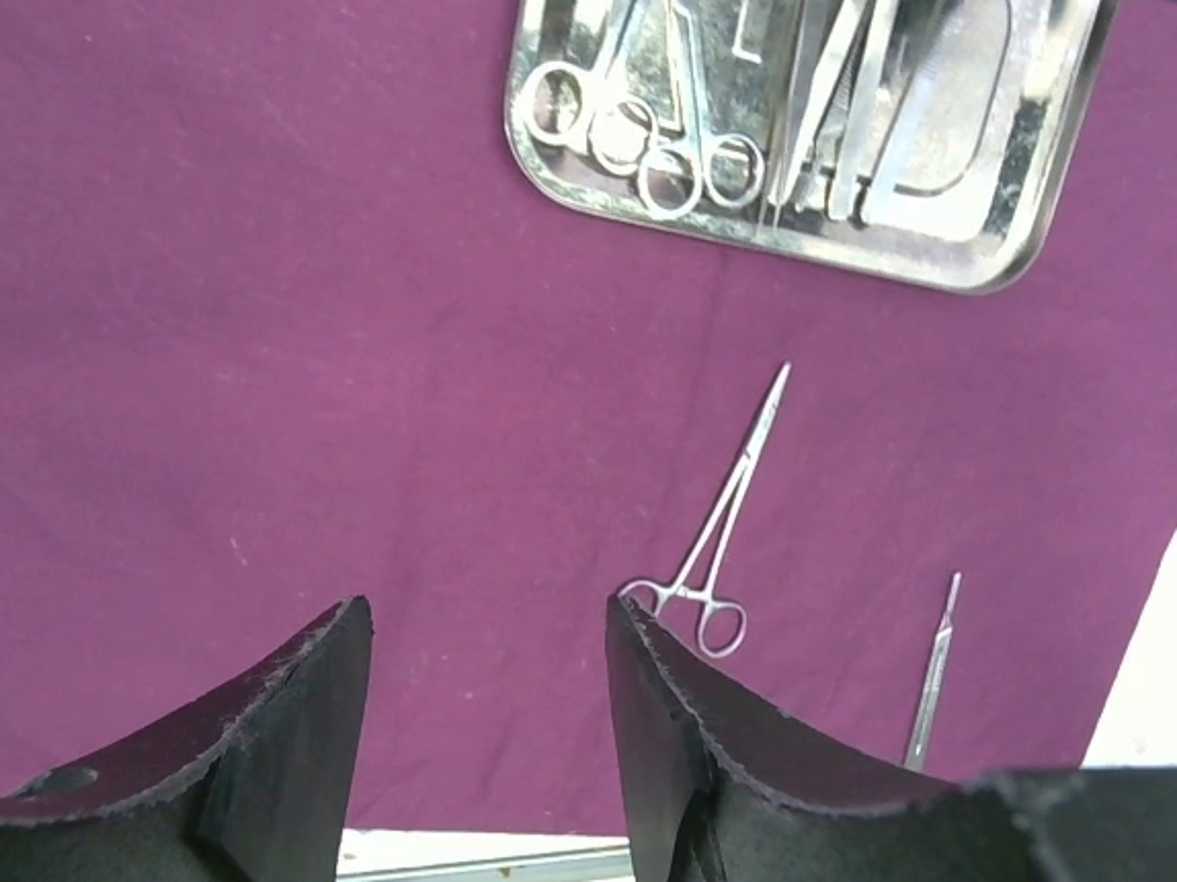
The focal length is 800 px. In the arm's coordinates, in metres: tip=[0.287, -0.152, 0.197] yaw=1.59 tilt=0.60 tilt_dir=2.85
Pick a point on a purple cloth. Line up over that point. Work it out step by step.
Purple cloth: pixel (240, 337)
Going straight down, the gripper lands at: (414, 414)
Gap right in the image: about -0.063 m
Gap up in the image: about 0.032 m
Image right, in the arm's axes = (cos(yaw), sin(yaw)) = (cos(1.59), sin(1.59)) = (-0.019, 1.000)
Image up, in the arm's axes = (-sin(yaw), cos(yaw)) = (-1.000, -0.019)
Move = gap right * image right + gap up * image up = -0.063 * (-0.019, 1.000) + 0.032 * (-1.000, -0.019) = (-0.031, -0.064) m
Goal = tip + move = (0.287, -0.152) + (-0.031, -0.064) = (0.256, -0.216) m
Length of the move = sqrt((-0.031)^2 + (-0.064)^2) = 0.071 m
Lined up to begin with (within 0.02 m)? 0.071 >= 0.02, so no
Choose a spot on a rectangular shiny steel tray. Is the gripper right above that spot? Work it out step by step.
Rectangular shiny steel tray: pixel (659, 107)
Going straight down, the gripper lands at: (414, 414)
Gap right in the image: about 0.096 m
Gap up in the image: about 0.117 m
Image right, in the arm's axes = (cos(yaw), sin(yaw)) = (cos(1.59), sin(1.59)) = (-0.019, 1.000)
Image up, in the arm's axes = (-sin(yaw), cos(yaw)) = (-1.000, -0.019)
Move = gap right * image right + gap up * image up = 0.096 * (-0.019, 1.000) + 0.117 * (-1.000, -0.019) = (-0.119, 0.094) m
Goal = tip + move = (0.287, -0.152) + (-0.119, 0.094) = (0.168, -0.058) m
Length of the move = sqrt((-0.119)^2 + 0.094^2) = 0.152 m
Lined up (within 0.02 m)? 0.152 >= 0.02, so no
